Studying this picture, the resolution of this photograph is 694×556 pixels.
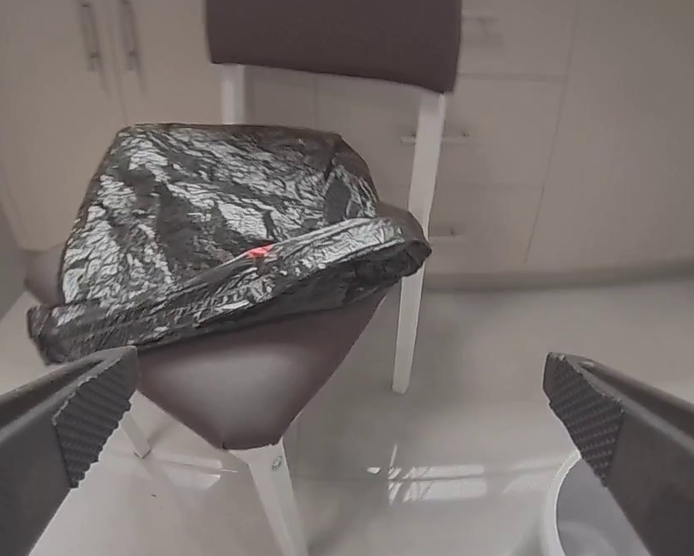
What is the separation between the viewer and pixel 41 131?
0.746 meters

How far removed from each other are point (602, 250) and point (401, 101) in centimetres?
59.7

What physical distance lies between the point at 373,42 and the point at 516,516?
0.753m

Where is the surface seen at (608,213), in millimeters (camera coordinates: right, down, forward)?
(565, -110, 855)

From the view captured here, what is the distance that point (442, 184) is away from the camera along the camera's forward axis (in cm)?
81.3

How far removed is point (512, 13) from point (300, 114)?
40.4cm

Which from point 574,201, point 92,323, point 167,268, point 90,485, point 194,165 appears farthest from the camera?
point 574,201

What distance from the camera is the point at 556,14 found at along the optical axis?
0.583 m

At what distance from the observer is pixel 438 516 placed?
0.696m

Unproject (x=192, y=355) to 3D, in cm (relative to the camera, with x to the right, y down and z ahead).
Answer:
(-13.0, 7.0, 36.8)

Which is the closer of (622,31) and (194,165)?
(194,165)

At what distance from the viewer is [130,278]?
0.413m

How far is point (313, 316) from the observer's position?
41.9 centimetres

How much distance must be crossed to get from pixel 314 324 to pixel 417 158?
264 millimetres

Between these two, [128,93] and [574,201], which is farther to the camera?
[574,201]

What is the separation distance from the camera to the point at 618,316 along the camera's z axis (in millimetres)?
988

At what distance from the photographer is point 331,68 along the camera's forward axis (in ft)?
1.660

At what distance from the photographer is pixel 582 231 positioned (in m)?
0.886

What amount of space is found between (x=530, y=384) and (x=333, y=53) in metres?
0.742

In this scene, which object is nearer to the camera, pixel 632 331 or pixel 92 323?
pixel 92 323

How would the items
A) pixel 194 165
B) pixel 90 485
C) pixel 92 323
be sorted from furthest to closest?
pixel 90 485 > pixel 194 165 > pixel 92 323

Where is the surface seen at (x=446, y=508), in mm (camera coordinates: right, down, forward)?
(160, 386, 705)

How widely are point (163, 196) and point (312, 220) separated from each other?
17.3 centimetres
